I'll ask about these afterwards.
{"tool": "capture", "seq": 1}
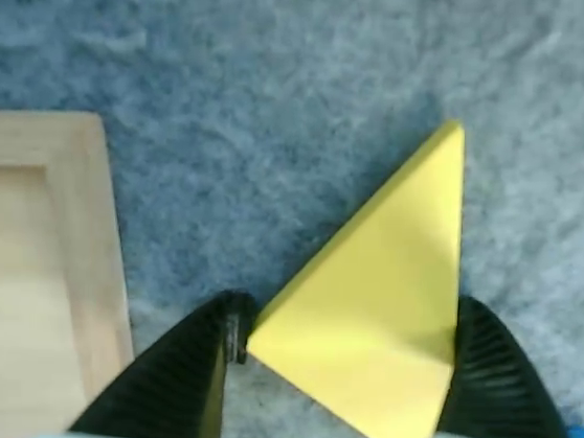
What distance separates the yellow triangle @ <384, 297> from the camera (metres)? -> about 0.10 m
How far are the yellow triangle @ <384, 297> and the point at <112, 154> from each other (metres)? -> about 0.07 m
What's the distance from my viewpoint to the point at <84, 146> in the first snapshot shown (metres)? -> about 0.10 m
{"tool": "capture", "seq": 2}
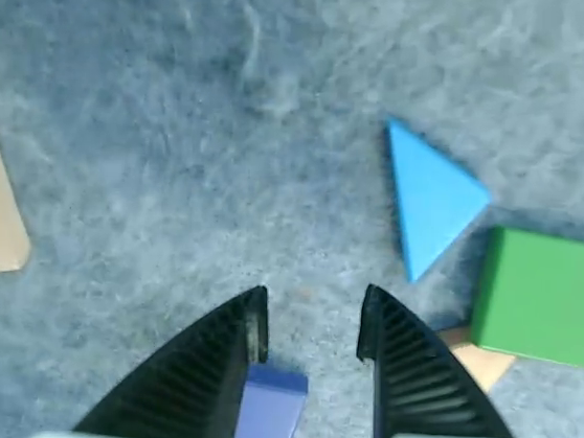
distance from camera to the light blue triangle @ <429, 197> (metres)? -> about 0.12 m
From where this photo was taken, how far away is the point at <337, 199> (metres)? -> about 0.13 m
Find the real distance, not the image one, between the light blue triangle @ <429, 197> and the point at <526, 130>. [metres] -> about 0.03 m
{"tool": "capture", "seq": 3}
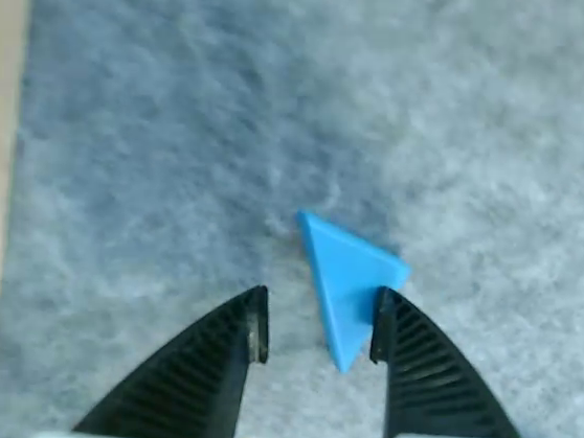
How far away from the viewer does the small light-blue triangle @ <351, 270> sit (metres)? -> about 0.11 m
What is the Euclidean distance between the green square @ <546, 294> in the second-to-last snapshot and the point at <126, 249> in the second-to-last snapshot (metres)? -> about 0.12 m
